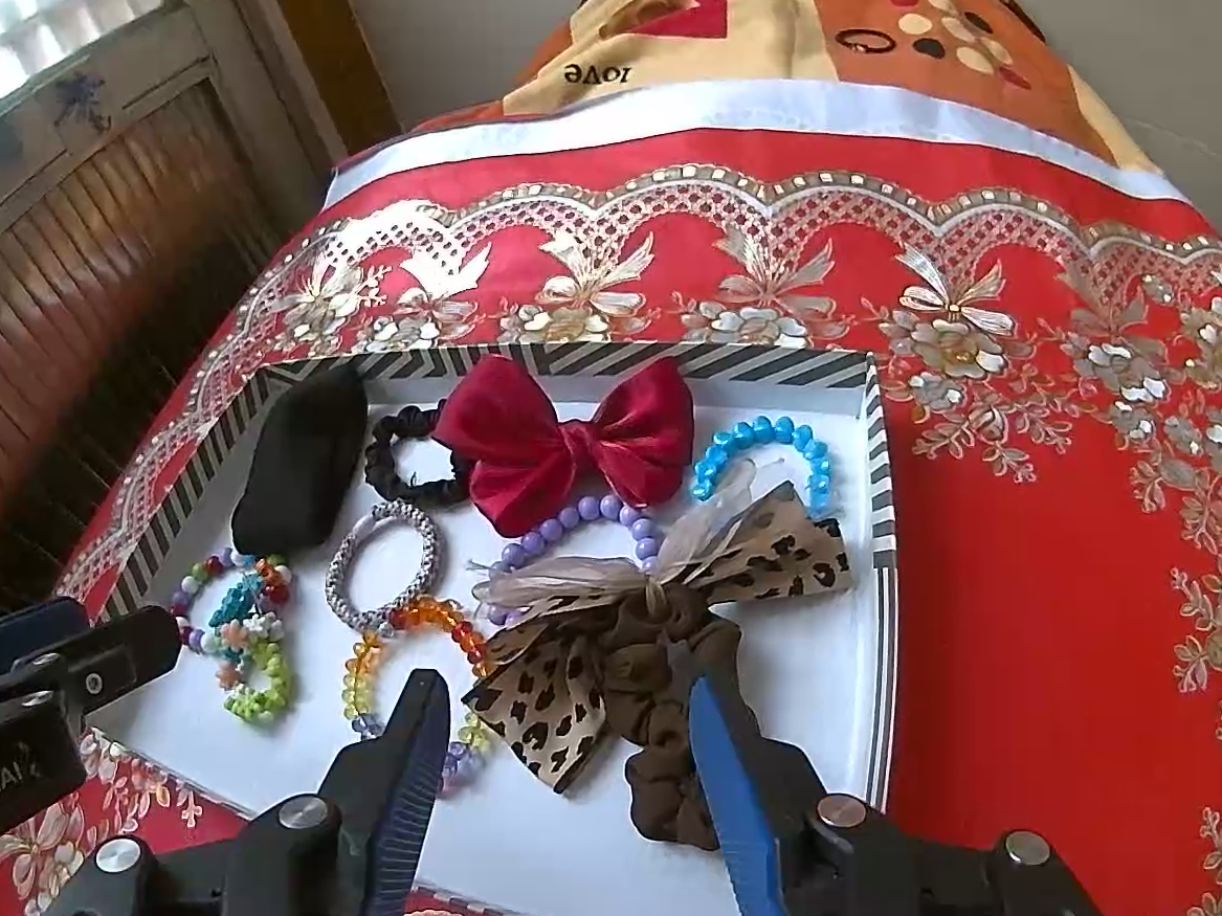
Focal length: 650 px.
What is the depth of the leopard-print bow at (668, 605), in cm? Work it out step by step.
Real size ≈ 13.2 cm
Edge pixels: (476, 712), (818, 522)
Size in the image = √((818 - 476)² + (712 - 522)²) = 391 px
Depth = focal length × real size / size in the image = 650 × 13.2 / 391 = 21.9 cm
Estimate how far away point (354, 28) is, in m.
0.623
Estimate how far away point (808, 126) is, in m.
0.343
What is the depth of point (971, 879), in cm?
6.1
